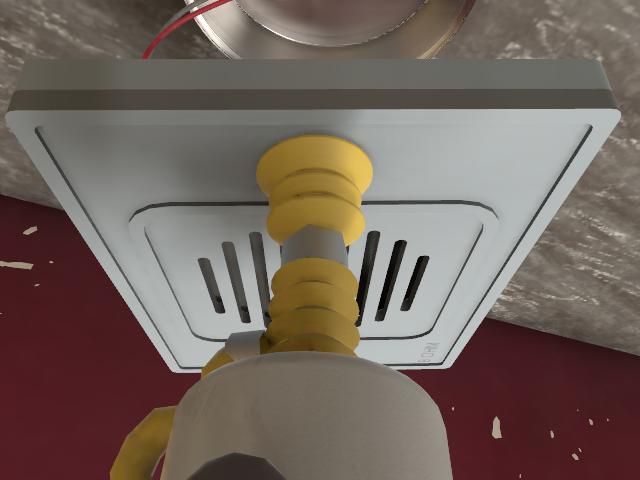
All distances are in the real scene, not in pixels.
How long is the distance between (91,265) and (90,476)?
0.171 meters

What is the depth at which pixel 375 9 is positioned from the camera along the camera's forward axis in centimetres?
32.2

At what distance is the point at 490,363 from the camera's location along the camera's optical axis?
0.609 m

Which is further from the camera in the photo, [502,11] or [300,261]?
[502,11]

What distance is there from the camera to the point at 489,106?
0.348 ft

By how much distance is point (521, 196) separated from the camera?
0.436ft

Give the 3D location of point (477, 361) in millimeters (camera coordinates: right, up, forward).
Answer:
(167, -129, 604)

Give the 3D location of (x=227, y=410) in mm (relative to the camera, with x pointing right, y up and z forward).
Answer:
(-11, -21, 68)

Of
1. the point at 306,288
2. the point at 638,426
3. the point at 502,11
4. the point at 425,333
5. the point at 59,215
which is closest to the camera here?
the point at 306,288

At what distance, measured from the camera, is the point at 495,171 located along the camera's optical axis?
0.124 meters

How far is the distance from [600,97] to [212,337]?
149mm

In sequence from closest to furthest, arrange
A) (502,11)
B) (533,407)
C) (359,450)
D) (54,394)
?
(359,450)
(502,11)
(54,394)
(533,407)

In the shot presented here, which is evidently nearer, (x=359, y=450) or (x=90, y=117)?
(x=359, y=450)

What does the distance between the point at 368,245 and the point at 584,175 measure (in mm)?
332

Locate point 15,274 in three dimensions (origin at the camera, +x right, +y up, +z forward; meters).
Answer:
(-0.244, -0.028, 0.455)

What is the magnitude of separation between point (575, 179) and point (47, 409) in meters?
0.408

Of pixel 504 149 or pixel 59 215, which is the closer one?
pixel 504 149

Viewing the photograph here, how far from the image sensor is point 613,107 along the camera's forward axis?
4.21 inches

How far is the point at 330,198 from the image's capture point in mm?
107

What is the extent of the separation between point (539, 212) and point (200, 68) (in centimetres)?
8.5

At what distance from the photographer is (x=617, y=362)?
69.3cm

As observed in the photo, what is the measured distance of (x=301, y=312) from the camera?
0.091 m

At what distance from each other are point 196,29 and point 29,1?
98 mm
